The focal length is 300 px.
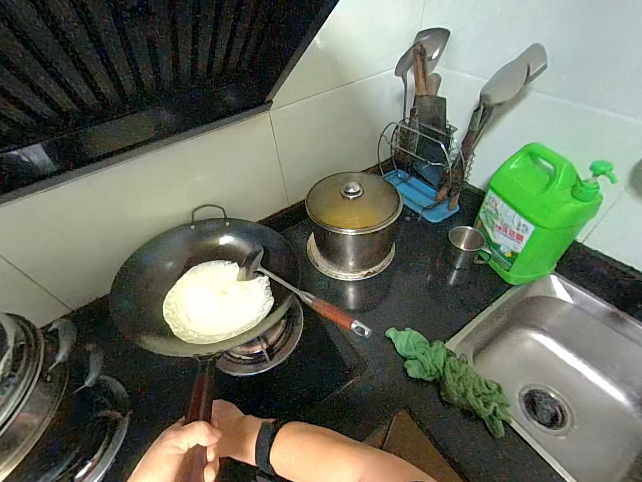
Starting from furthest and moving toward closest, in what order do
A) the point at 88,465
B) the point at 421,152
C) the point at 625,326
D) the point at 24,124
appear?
the point at 421,152 → the point at 625,326 → the point at 88,465 → the point at 24,124

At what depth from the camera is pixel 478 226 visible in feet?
2.459

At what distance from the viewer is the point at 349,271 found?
805mm

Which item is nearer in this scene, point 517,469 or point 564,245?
point 517,469

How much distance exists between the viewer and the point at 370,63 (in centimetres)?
79.2

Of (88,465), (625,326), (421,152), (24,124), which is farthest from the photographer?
(421,152)

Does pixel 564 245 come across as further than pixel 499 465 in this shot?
Yes

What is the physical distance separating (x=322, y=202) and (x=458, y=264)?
397mm

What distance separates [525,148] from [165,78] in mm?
744

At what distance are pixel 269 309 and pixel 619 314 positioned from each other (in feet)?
2.555

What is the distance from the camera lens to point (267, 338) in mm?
645

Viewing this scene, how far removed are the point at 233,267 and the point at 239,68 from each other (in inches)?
16.88

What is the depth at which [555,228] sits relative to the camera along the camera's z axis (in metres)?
0.607

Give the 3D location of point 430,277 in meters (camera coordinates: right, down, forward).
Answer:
(0.315, 0.105, 0.861)

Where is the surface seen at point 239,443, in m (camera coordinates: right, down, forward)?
(-0.117, 0.292, 0.430)

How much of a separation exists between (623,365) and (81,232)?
1324 millimetres

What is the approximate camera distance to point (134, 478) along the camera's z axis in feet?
0.978

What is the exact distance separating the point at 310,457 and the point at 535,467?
396mm

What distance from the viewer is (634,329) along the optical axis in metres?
0.650

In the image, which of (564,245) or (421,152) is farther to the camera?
(421,152)

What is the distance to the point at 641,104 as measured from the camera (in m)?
0.579

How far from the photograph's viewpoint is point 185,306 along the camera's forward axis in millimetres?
641

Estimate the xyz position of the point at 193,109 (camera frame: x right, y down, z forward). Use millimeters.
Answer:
(-252, -258, 587)
